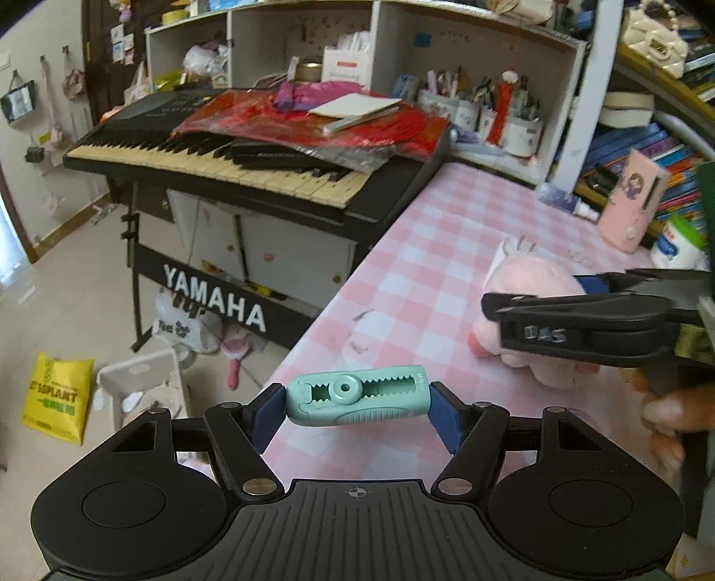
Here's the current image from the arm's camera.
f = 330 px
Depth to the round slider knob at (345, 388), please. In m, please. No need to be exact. 0.14 meters
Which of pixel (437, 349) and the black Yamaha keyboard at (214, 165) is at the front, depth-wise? pixel (437, 349)
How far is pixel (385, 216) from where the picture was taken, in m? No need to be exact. 0.38 meters
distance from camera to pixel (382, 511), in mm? 54 millimeters
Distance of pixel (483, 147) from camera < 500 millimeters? no
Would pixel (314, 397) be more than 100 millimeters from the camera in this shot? yes
